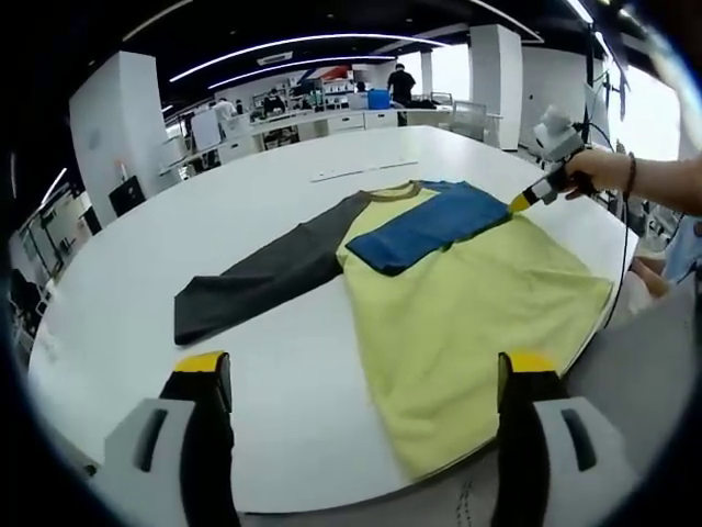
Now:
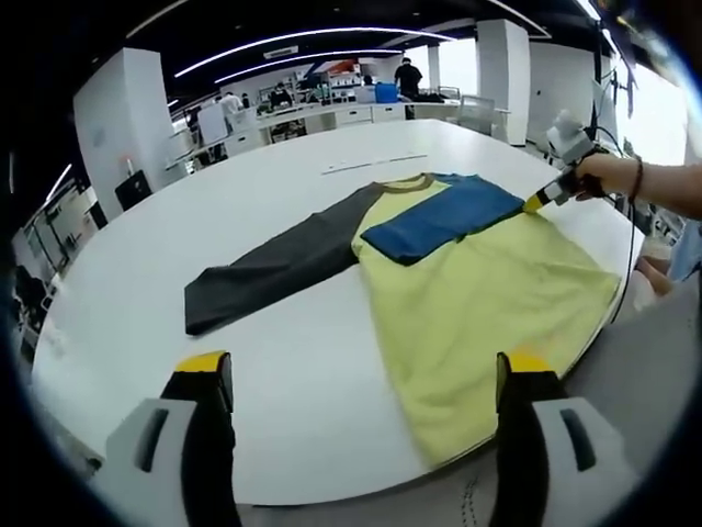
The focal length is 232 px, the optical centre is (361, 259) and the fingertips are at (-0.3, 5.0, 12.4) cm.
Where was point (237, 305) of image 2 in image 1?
[223, 317]
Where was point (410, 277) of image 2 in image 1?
[394, 287]
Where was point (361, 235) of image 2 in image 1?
[346, 245]
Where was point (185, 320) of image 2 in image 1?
[174, 329]
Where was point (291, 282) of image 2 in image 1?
[276, 293]
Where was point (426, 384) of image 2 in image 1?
[409, 397]
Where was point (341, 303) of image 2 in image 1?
[326, 315]
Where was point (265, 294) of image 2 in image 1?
[251, 306]
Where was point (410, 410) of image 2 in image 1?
[392, 423]
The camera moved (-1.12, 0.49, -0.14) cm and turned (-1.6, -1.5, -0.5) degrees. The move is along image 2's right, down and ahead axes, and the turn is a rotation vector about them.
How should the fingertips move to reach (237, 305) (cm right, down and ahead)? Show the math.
In image 1: (223, 317)
Lens distortion: too large to triangulate
Depth ≈ 25.1 cm
Right of the camera ≈ -15.1 cm
Down from the camera ≈ 5.6 cm
From the fingertips = (right, down, depth) - fingertips = (-15.1, 5.6, 25.1) - (-0.3, 5.0, 12.4) = (-14.8, 0.6, 12.7) cm
Would closing now pinch that exact spot? no
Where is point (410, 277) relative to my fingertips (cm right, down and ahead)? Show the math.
In image 1: (394, 287)
Lens distortion: small
Corrected for the turn = (394, 287) rotated by (1.6, 1.5, 0.5) degrees = (400, 281)
Disparity in x = 400 - 410 = -10 px
Pixels from centre = 400 - 361 = 39 px
Depth = (focal length * move right - pixels from centre * move ahead) / disparity = (232 * (-1.12) - 39 * (-0.14)) / (-10) = (-259.84 - (-5.46)) / (-10) = -254.38 / (-10) = 25.4 cm
Right of the camera = (x - centre x) * depth / focal length = (410 - 361) * 25.4 / 232 = 5.4 cm
Down from the camera = (y - centre y) * depth / focal length = (277 - 259) * 25.4 / 232 = 2.0 cm
From the fingertips = (right, down, depth) - fingertips = (5.4, 2.0, 25.4) - (-0.3, 5.0, 12.4) = (5.7, -3.0, 13.0) cm
Would closing now pinch that exact spot? no
